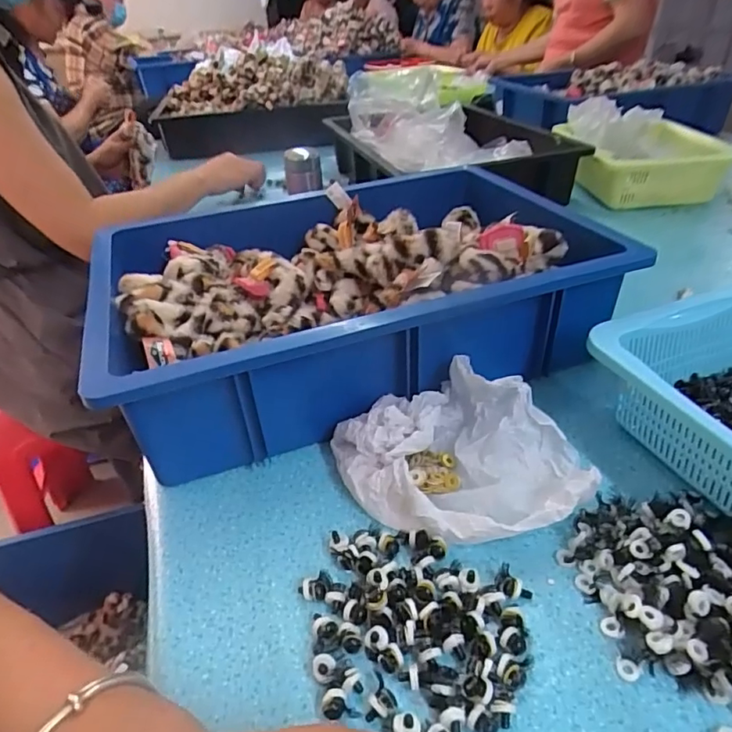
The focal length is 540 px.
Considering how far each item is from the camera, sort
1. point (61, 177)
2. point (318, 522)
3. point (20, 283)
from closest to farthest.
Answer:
point (318, 522), point (61, 177), point (20, 283)

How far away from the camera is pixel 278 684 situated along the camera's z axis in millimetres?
294

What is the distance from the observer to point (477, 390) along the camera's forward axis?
0.415 m

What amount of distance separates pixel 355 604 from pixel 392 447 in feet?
0.353

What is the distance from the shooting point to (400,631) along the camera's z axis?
30.5cm

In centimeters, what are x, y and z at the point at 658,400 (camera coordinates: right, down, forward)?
(20.5, 2.4, 37.7)

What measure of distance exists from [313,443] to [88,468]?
122.4 centimetres

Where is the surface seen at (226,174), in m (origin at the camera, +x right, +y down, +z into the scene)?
(-0.230, -0.317, 0.888)

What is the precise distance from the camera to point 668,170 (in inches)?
32.90

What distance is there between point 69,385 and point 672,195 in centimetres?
101.3

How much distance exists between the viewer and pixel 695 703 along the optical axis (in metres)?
0.275

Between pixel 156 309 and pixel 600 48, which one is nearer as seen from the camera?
pixel 156 309

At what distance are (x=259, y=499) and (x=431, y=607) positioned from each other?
152mm

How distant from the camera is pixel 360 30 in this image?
212.8 centimetres

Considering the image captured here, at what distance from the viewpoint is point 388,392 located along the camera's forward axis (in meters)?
0.432

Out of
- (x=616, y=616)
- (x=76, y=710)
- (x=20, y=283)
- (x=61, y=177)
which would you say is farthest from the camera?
(x=20, y=283)

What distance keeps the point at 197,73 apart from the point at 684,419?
130.8 cm

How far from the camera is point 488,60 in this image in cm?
253.7

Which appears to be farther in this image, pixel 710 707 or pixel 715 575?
pixel 715 575

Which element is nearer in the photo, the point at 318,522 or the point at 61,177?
the point at 318,522

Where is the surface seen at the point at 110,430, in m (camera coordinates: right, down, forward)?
(-0.435, 0.110, 0.918)

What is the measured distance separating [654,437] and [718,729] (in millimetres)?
193

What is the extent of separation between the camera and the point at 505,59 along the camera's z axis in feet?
7.997
